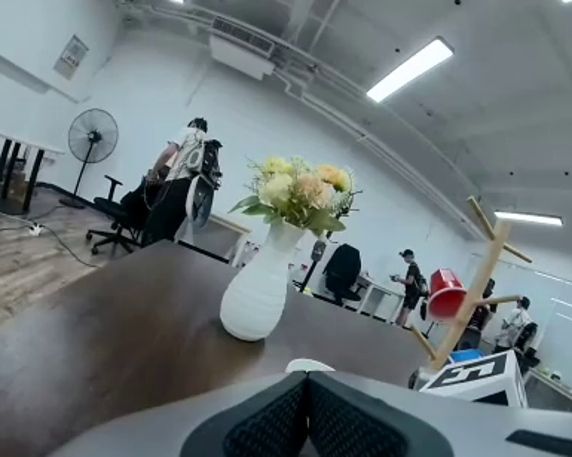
### Roughly how far is the wooden mug tree near (480, 273) from the spot at (100, 353) in the actual scene (feet)? Answer in JSON.
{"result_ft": 1.5}

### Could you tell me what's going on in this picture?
A tilted view over a dark table shows a white vase of flowers and a wooden rack holding a red cup, with people and office furniture in the room behind.

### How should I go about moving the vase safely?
Grip it gently around its body and keep it upright so that it doesn't tip over.

### camera to the red cup near (444, 296) distance pls
(Unit: feet) Answer in JSON.
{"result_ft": 0.9}

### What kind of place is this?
A large indoor workspace

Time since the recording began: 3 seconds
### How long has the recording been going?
3 seconds

### How far does the wooden mug tree near (480, 273) lie from the point of view of this shot (feet)? Answer in JSON.
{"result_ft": 0.8}

